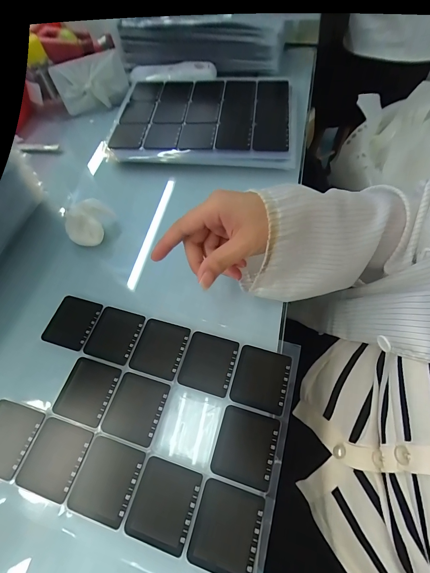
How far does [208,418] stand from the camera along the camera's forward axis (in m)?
0.262

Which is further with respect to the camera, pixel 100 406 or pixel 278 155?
pixel 278 155

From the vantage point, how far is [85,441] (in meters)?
0.260

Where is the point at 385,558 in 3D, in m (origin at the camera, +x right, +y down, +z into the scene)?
(0.158, 0.253, 0.267)

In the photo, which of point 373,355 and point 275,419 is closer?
point 275,419

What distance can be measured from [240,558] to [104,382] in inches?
7.16

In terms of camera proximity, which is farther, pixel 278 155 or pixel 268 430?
pixel 278 155

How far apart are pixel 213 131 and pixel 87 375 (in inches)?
14.67

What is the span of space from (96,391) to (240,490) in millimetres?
158

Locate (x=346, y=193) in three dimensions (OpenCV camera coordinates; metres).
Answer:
(0.142, -0.100, 0.310)

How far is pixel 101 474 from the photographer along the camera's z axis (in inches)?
9.71

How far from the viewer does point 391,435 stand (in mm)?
268

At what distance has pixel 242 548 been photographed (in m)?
0.218

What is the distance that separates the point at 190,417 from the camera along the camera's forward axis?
0.868 feet

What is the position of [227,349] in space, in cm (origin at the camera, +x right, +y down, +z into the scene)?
(1.3, 6.4, 29.1)

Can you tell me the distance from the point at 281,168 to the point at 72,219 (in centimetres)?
27.6

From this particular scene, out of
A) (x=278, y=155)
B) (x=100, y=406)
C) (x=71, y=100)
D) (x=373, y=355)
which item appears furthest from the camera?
(x=71, y=100)

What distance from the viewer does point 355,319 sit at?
356 millimetres

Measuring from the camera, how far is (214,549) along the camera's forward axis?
0.717 feet

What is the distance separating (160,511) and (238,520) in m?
0.062

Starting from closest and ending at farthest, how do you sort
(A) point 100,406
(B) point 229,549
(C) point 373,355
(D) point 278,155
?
(B) point 229,549, (A) point 100,406, (C) point 373,355, (D) point 278,155

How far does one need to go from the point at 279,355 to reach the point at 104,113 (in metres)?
0.529

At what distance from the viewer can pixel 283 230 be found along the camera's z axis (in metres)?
0.250
